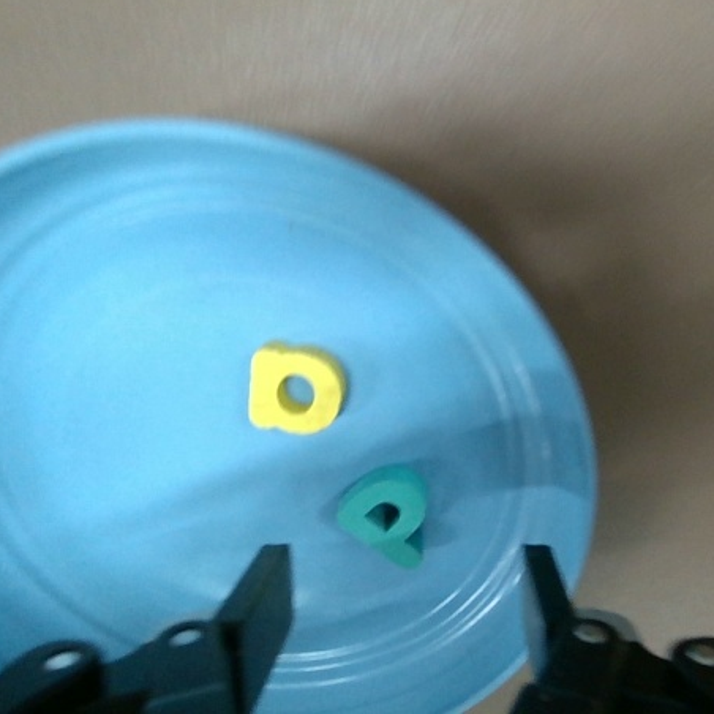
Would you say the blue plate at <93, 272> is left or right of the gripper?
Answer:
Left.
